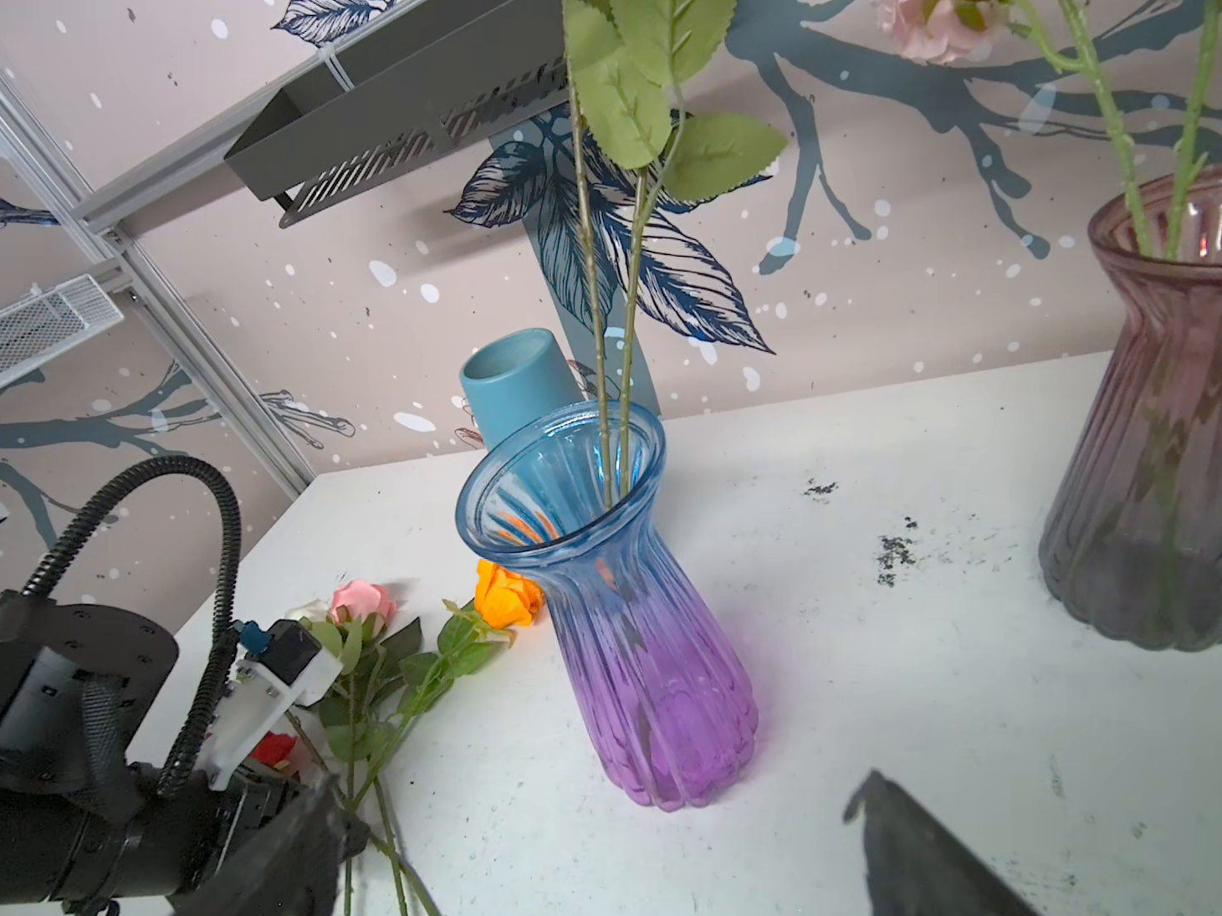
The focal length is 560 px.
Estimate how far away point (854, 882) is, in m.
0.289
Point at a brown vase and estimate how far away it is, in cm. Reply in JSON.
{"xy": [1167, 539], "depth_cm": 28.4}
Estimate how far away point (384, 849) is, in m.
0.392
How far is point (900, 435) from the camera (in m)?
0.510
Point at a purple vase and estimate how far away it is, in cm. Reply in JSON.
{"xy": [653, 667], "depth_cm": 27.7}
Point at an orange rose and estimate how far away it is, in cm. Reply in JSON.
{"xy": [508, 597], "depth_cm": 47.7}
